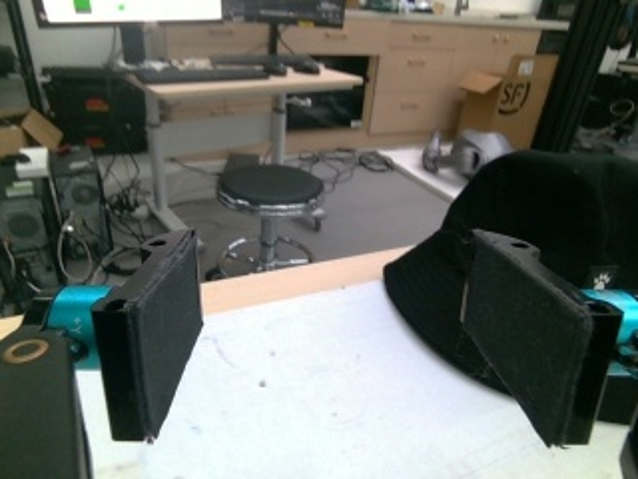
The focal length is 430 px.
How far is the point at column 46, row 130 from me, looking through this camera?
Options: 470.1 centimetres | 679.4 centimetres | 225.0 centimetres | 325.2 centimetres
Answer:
225.0 centimetres
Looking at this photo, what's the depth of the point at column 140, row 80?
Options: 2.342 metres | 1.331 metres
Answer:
1.331 metres
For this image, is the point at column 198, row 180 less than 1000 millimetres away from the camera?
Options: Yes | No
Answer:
No
